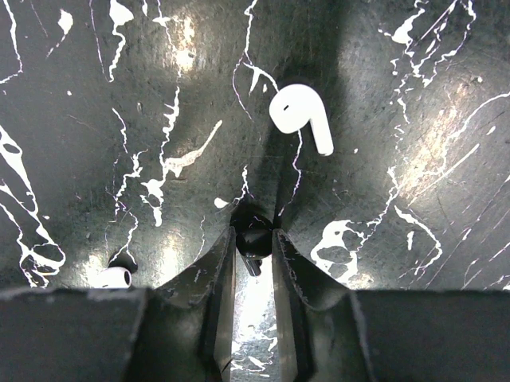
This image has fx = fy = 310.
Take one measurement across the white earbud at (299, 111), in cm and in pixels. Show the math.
True span ~ 2.5 cm
Edge pixels: (274, 97), (329, 129)
Apparent span = sqrt((329 - 274)**2 + (129 - 97)**2) = 64 px
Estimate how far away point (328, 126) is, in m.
0.12
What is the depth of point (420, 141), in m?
0.12
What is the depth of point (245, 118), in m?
0.12
